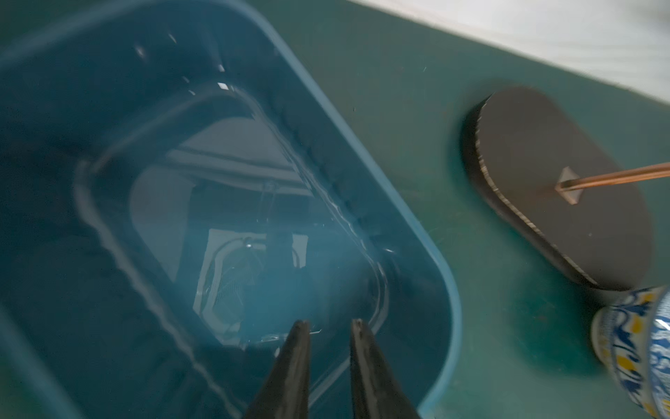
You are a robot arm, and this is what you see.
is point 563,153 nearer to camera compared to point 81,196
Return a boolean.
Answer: false
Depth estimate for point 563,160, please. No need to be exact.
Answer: 22 centimeters
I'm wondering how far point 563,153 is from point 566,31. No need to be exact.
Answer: 13 centimeters
